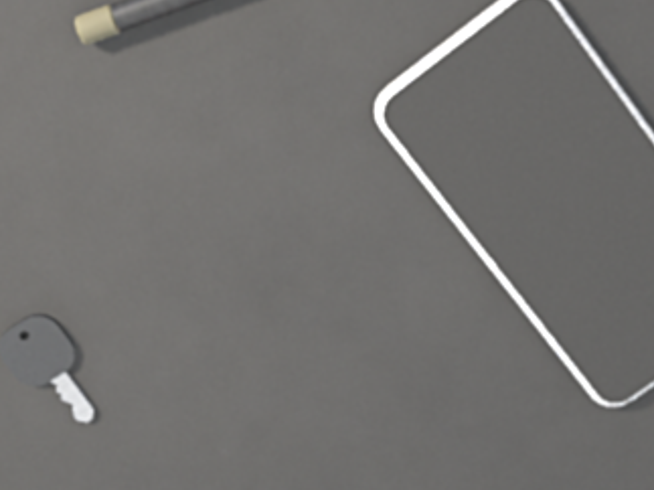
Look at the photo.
The Euclidean distance from the phone at (569, 197) to the key at (43, 359) measures 8.3 inches.
The depth of the point at (600, 19) is 16.6 inches.
The segment joining the point at (90, 377) and the point at (600, 19) has a length of 9.4 inches.
From the lens, the phone at (569, 197) is about 17.1 inches away.
The real-world distance between the point at (130, 373) and the point at (92, 460) is approximately 1.6 inches.
In this image, the depth of the key at (43, 359) is roughly 17.3 inches.
The depth of the point at (92, 460) is 18.1 inches.
